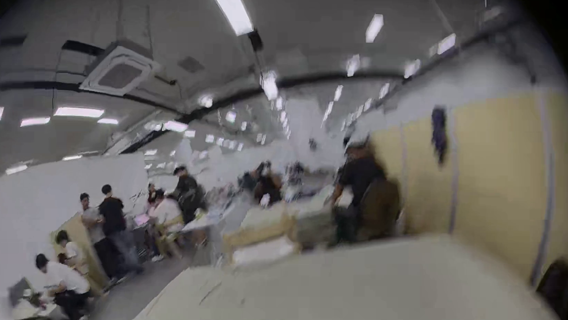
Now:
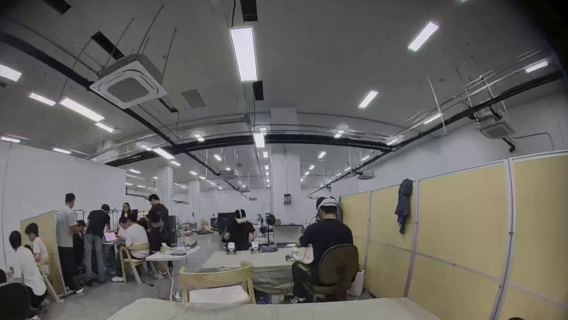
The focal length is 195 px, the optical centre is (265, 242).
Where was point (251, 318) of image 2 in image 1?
[300, 267]
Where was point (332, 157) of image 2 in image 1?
[350, 93]
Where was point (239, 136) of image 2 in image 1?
[248, 91]
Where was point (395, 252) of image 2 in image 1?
[435, 186]
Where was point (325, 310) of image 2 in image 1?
[376, 250]
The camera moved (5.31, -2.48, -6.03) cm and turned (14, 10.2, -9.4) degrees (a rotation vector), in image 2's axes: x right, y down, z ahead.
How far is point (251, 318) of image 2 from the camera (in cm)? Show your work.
In image 1: (300, 267)
Lens distortion: small
With the camera's turn undone = (300, 267) rotated by (-14, -10.2, 9.4) degrees = (257, 320)
Disparity in x = 257 - 251 = 6 px, too small to triangulate
Estimated depth ≈ 106.1 cm
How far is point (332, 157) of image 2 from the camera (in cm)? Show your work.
In image 1: (350, 93)
Lens distortion: too large to triangulate
Estimated depth ≈ 704.4 cm
